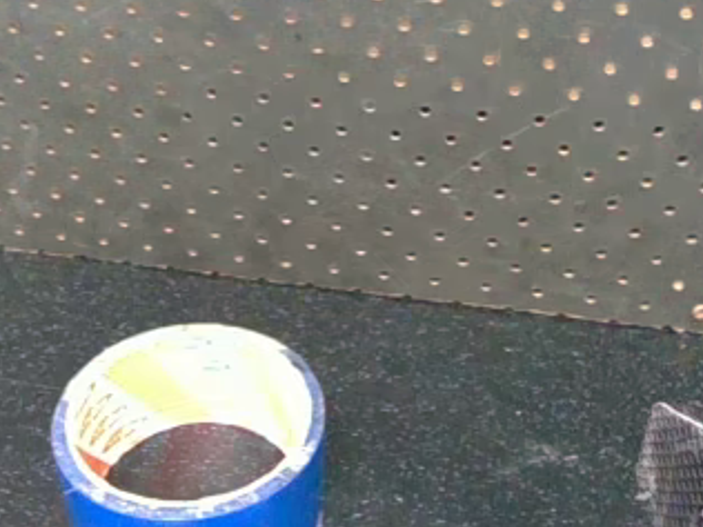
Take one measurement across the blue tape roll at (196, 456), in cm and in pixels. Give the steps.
True size ≈ 8.7 cm
Opposite edges: (56, 456), (323, 456)
Apparent size = 323 - 56 = 267 px
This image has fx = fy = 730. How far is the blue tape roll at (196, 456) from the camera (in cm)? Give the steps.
Depth = focal length · true size / apparent size = 730 · 8.7 / 267 = 23.8 cm
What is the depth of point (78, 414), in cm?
25.3
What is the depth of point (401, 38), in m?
0.328
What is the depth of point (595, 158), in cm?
33.4
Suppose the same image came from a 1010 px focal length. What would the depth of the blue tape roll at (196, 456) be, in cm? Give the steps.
Depth = focal length · true size / apparent size = 1010 · 8.7 / 267 = 32.9 cm
